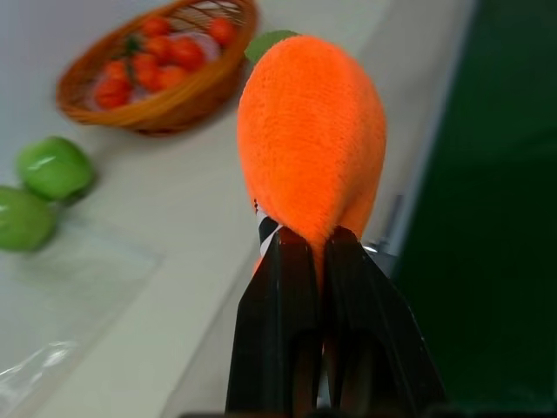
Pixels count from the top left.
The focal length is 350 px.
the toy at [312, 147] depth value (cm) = 8.5
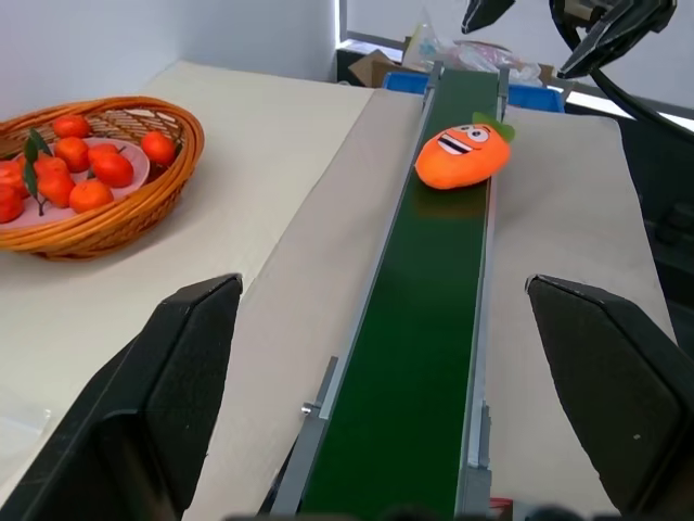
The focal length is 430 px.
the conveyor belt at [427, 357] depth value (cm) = 27.1
